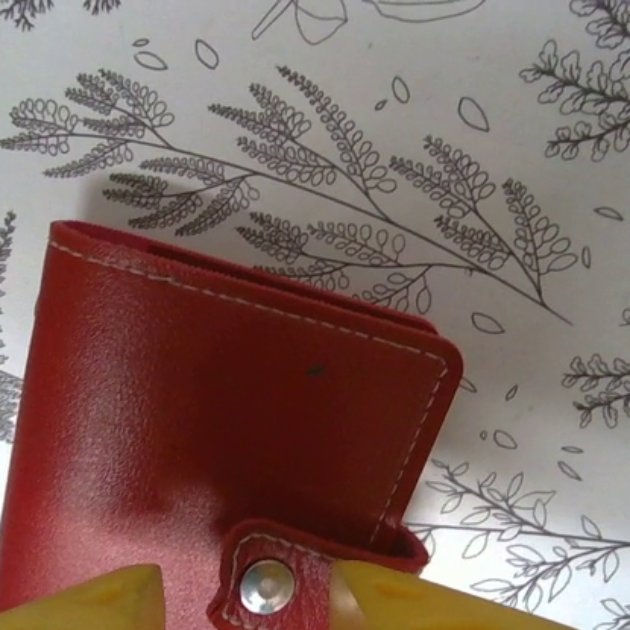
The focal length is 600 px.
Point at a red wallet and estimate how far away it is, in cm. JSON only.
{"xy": [229, 424], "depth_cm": 9.7}
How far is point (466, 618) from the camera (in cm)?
7.1
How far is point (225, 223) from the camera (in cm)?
11.2
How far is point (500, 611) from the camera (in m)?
0.072
